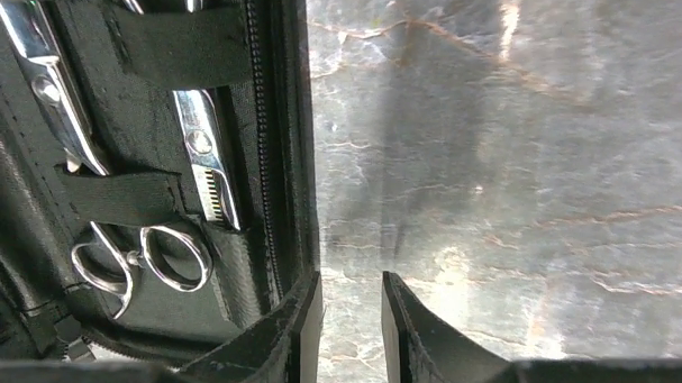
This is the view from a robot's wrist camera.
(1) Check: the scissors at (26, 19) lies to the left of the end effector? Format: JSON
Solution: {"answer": true}
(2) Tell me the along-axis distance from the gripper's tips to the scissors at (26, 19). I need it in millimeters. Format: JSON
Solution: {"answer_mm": 32}
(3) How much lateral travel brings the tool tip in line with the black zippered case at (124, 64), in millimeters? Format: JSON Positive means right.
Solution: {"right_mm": -61}
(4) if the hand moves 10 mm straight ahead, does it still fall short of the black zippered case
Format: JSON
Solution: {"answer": true}
